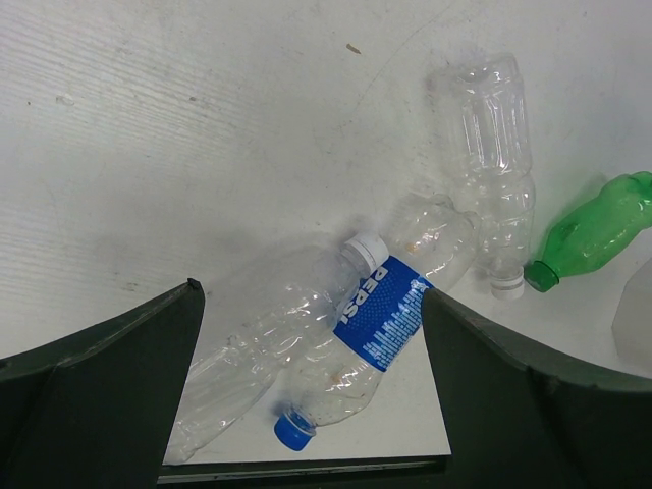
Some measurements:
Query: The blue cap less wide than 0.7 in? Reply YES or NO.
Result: NO
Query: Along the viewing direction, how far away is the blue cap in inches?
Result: 12.3 in
